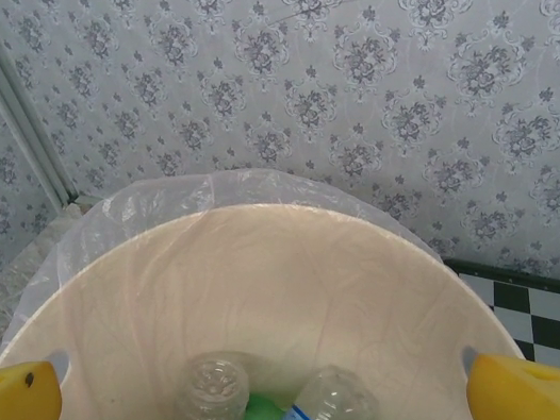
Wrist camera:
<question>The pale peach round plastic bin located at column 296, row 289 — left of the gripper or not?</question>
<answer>no</answer>
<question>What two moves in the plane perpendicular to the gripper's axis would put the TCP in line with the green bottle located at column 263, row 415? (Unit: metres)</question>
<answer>right 0.004 metres, down 0.266 metres</answer>
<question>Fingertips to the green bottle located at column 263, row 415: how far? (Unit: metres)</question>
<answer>0.339 metres</answer>
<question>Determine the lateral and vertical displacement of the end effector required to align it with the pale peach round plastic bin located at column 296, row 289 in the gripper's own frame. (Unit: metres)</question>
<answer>right 0.029 metres, down 0.115 metres</answer>
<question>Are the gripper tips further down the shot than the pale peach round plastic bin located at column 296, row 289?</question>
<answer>yes</answer>
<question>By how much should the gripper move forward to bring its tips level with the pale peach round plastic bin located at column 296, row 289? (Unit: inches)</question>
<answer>7.9 inches</answer>
